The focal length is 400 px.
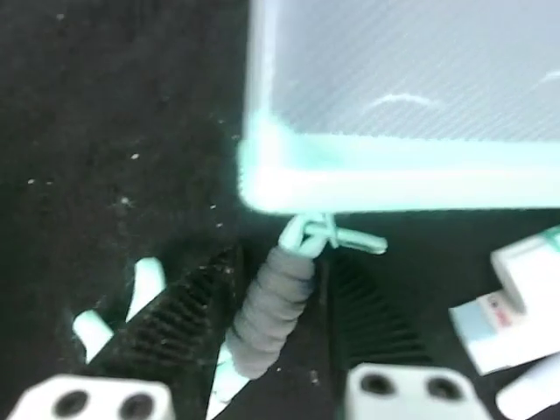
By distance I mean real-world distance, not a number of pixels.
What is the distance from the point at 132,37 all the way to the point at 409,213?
0.089 m

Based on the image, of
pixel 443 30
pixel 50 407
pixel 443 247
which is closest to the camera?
pixel 50 407

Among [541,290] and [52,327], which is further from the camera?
[52,327]

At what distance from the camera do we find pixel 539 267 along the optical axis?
0.113 meters

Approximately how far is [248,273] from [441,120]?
73mm

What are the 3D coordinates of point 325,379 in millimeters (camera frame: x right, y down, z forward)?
(18, 65, 150)

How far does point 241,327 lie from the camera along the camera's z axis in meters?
0.112

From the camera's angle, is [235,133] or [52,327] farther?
[52,327]

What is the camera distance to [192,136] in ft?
0.358

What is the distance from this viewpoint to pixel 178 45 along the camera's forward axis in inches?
3.90

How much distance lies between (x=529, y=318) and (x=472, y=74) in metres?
0.074

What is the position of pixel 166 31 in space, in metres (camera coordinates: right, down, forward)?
(-0.027, -0.043, 0.098)

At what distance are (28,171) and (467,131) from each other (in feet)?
0.406

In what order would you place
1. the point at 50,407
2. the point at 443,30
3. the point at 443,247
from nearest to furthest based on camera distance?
the point at 50,407
the point at 443,30
the point at 443,247

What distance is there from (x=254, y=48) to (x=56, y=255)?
91 millimetres

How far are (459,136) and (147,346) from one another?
94 mm

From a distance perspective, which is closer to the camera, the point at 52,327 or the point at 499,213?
the point at 499,213

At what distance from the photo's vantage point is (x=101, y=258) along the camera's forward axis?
129 mm

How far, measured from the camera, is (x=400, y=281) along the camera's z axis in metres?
0.128

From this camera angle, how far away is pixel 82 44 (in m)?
0.099

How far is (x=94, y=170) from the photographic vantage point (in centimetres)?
11.5

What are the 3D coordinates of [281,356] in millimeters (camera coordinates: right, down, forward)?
(2, 55, 145)

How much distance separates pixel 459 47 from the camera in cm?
9.7
